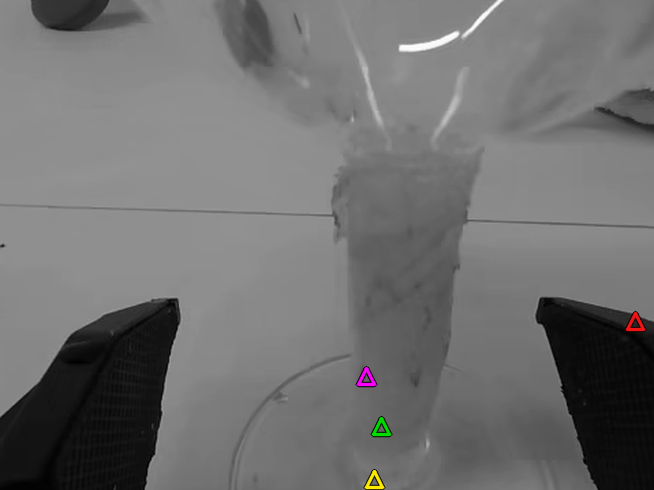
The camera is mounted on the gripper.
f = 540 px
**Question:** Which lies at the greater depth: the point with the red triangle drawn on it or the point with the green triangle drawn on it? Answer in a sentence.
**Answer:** The point with the green triangle drawn on it.

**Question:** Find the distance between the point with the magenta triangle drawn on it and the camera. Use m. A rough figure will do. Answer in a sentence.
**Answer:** It's 0.09 meters away.

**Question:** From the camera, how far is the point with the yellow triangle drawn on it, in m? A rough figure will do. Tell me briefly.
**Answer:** Approximately 0.12 meters.

